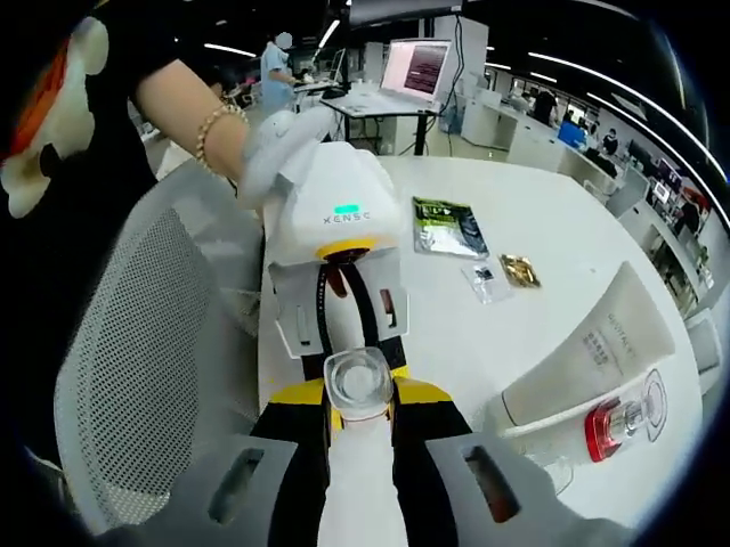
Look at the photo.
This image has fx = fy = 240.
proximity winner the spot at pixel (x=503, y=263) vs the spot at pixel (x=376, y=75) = spot at pixel (x=503, y=263)
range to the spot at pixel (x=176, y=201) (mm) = 219
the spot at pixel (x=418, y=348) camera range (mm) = 242
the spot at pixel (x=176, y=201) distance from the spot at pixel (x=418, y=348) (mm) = 330
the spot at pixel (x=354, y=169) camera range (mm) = 96
